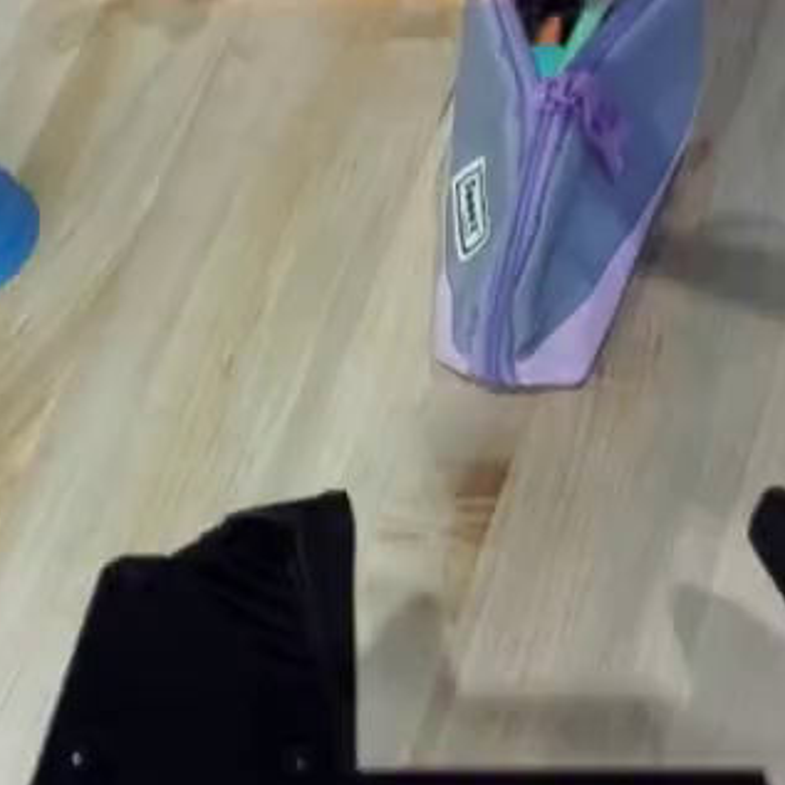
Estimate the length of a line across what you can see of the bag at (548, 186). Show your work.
Physical span ≈ 9.1 cm
Edge pixels: (449, 177), (659, 198)
Span in the image = √((659 − 449)² + (198 − 177)²) = 211 px
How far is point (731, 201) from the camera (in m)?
0.406
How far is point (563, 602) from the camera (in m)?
0.371
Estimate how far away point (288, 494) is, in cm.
41.5
